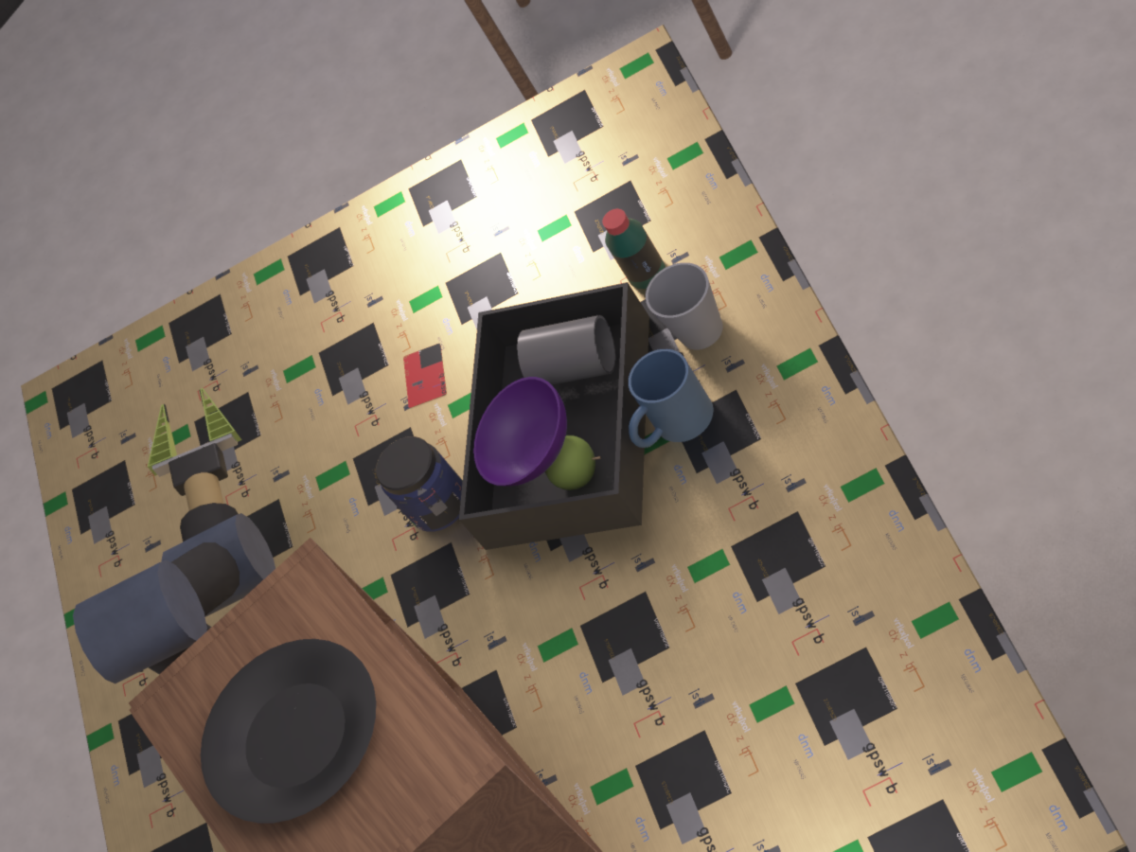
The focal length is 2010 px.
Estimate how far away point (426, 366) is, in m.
2.606
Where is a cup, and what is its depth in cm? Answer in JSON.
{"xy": [685, 305], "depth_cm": 246.2}
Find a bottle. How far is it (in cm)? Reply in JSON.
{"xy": [631, 249], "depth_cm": 247.1}
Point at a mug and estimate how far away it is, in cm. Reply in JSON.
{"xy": [668, 399], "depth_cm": 231.4}
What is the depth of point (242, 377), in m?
2.727
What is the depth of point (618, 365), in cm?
248.0
